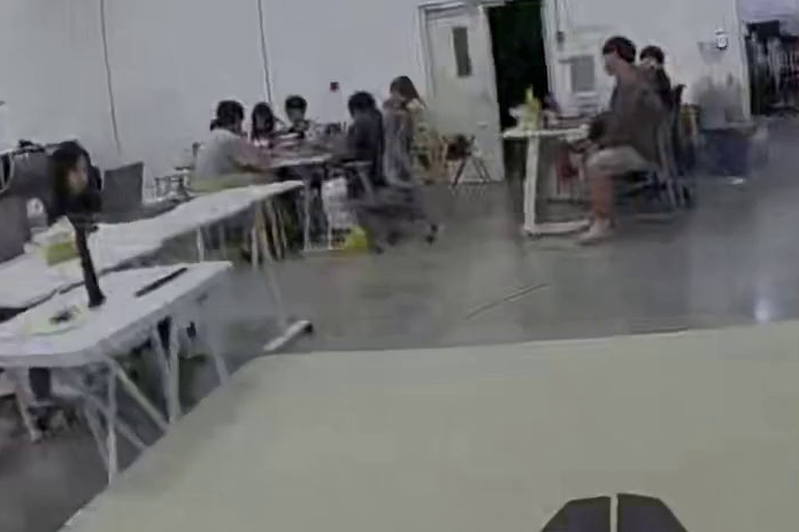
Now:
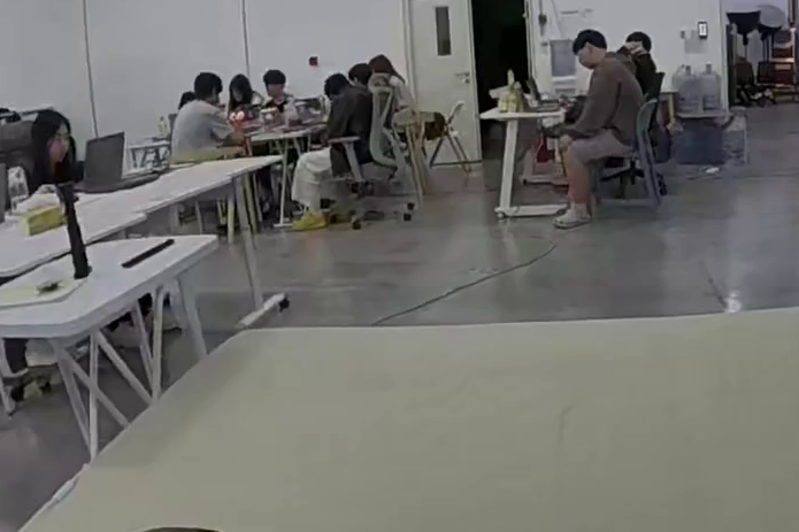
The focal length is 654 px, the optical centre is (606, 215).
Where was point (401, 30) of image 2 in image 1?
[421, 52]
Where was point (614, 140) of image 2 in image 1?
[635, 155]
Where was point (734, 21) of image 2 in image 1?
[753, 31]
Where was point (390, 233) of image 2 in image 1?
[413, 255]
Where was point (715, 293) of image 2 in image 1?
[742, 305]
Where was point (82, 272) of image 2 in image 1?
[95, 301]
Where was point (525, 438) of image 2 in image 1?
[540, 459]
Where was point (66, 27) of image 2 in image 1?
[86, 59]
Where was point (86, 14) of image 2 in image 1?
[107, 46]
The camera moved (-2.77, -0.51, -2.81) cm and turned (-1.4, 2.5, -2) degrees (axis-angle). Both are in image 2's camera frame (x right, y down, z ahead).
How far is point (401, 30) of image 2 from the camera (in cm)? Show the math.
Same point in image 1: (421, 52)
Lens distortion: too large to triangulate
Estimated depth ≈ 671.4 cm
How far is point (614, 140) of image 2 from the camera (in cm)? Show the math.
Same point in image 1: (635, 155)
Lens distortion: small
Corrected for the turn = (635, 155) rotated by (1.4, -2.5, 2) degrees = (609, 139)
Parallax in x = 609 - 614 = -5 px, too small to triangulate
Estimated depth ≈ 421.9 cm
